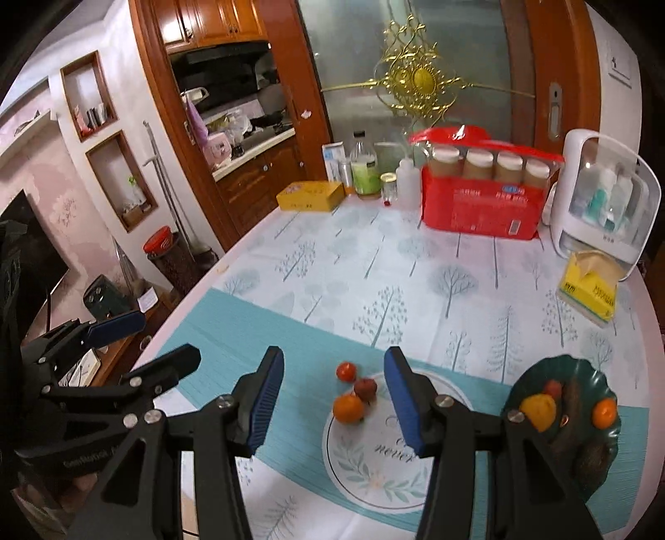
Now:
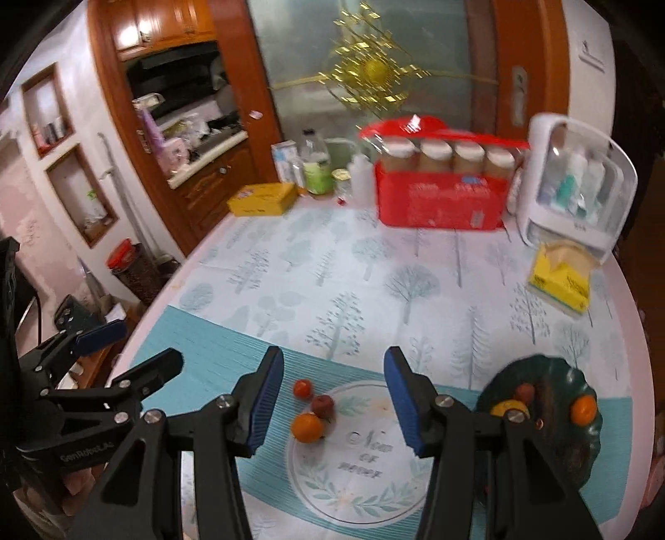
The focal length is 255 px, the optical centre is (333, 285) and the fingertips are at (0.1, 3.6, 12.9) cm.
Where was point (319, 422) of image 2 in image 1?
[361, 404]
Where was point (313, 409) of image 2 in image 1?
[356, 391]
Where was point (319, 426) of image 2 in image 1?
[361, 408]
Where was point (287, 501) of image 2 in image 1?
[319, 482]
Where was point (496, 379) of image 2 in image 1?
[526, 374]
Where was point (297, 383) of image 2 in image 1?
[341, 365]
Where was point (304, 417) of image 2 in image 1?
[347, 398]
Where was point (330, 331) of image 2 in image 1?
[375, 320]
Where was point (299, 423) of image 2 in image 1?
[341, 403]
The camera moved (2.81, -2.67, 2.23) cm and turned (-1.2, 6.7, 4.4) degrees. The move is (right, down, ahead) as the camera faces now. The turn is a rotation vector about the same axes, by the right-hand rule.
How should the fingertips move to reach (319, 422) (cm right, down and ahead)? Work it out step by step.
Match in image 1: (361, 404)
Lens distortion: too large to triangulate
Estimated depth ≈ 27.4 cm
Right of the camera ≈ -1.7 cm
Down from the camera ≈ 16.4 cm
From the fingertips = (right, down, depth) - fingertips = (-1.7, 16.4, 27.4) - (0.1, 3.6, 12.9) = (-1.8, 12.8, 14.5) cm
Between the fingers? no
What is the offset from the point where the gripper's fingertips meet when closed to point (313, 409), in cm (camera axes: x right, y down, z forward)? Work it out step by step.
Match in image 1: (356, 391)
Lens distortion: too large to triangulate
Estimated depth ≈ 28.8 cm
Right of the camera ≈ -2.5 cm
Down from the camera ≈ 15.2 cm
From the fingertips = (right, down, depth) - fingertips = (-2.5, 15.2, 28.8) - (0.1, 3.6, 12.9) = (-2.6, 11.6, 15.9) cm
Between the fingers? no
